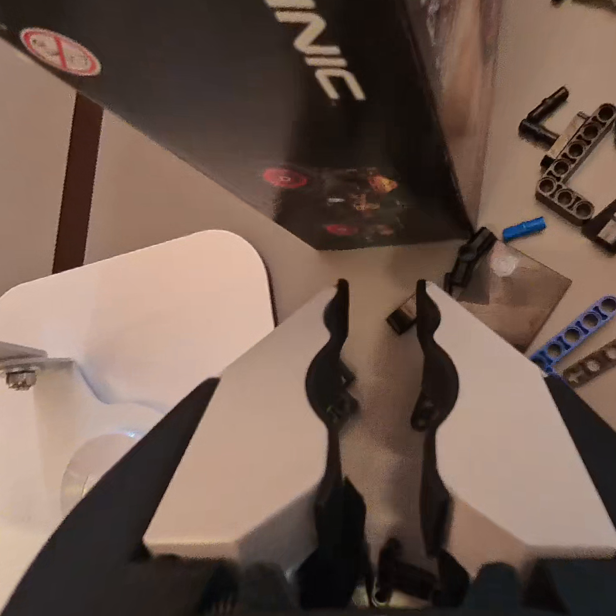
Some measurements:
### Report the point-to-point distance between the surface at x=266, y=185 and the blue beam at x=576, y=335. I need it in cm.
approx. 12 cm

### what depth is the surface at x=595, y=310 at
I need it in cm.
approx. 14 cm

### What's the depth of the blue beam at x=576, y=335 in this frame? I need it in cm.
approx. 15 cm

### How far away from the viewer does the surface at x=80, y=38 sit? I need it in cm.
approx. 8 cm

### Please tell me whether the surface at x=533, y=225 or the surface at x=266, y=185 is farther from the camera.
the surface at x=533, y=225

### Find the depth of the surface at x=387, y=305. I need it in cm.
approx. 18 cm

